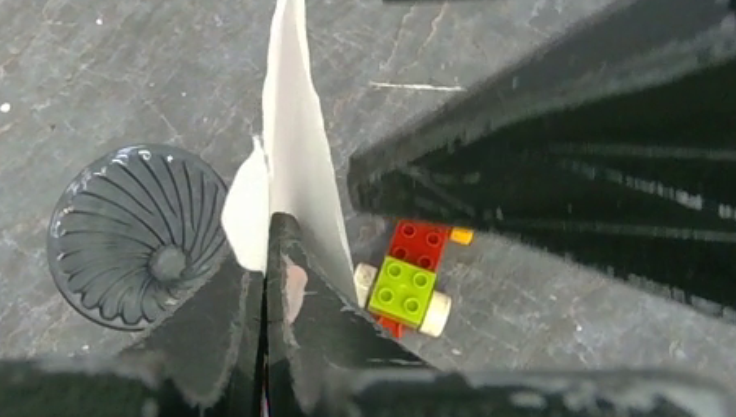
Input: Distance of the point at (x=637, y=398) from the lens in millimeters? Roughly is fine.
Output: 36 mm
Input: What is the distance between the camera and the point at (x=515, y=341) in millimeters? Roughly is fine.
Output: 471 mm
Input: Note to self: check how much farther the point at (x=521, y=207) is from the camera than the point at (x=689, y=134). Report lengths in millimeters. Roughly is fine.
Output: 21 mm
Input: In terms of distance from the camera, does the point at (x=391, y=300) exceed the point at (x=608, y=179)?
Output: Yes
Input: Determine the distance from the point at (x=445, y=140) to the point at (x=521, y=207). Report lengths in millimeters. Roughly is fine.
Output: 21 mm
